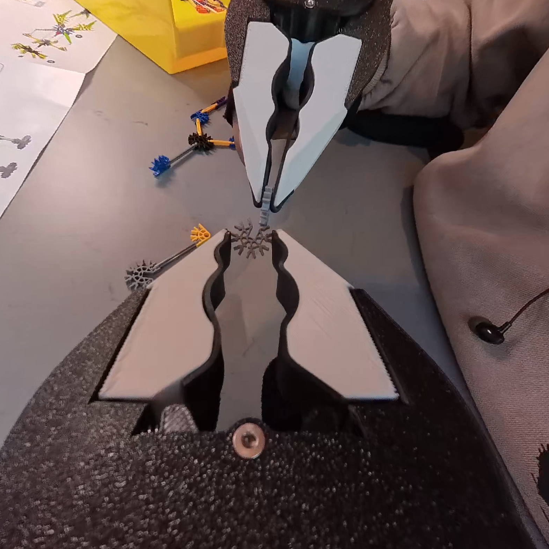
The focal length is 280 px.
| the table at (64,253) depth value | 173 millimeters |
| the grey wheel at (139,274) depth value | 177 millimeters |
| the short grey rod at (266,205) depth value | 147 millimeters |
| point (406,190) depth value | 303 millimeters |
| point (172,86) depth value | 280 millimeters |
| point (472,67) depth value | 278 millimeters |
